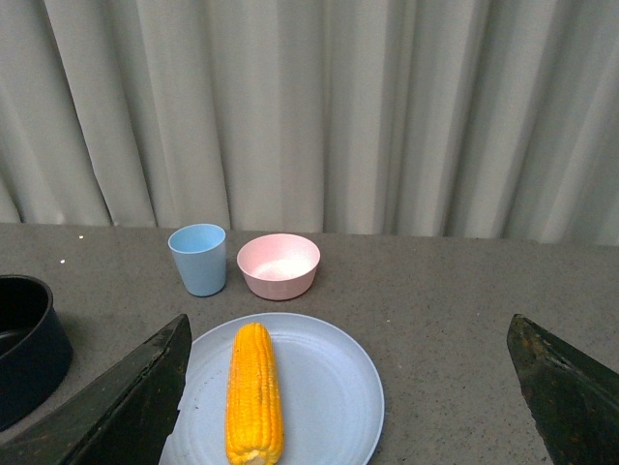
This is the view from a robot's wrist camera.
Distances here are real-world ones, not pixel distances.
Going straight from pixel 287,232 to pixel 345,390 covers 14 inches.
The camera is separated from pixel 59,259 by 25 inches.
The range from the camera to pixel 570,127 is 23 inches.
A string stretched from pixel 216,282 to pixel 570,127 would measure 23 inches.
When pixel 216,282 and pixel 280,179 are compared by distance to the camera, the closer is pixel 216,282.
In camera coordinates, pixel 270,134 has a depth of 24 inches.
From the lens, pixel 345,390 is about 16 inches away.
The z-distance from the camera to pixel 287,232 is 28 inches.
